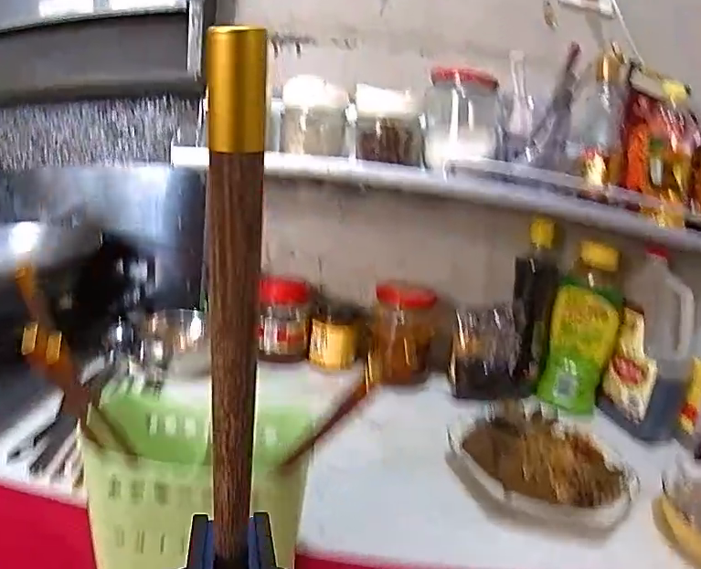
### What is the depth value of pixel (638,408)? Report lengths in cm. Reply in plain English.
Its depth is about 70.8 centimeters.

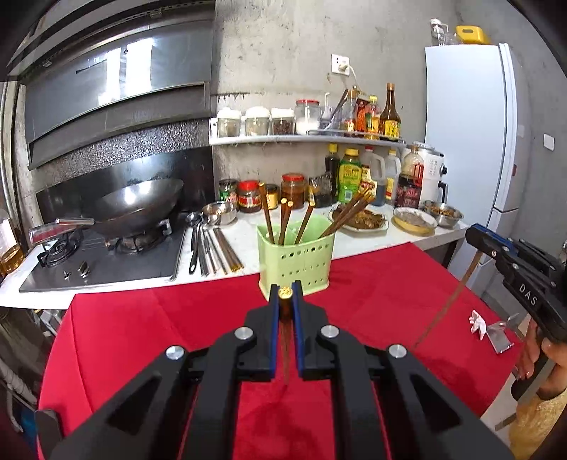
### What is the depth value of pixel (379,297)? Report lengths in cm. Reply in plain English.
Its depth is about 41.9 centimeters.

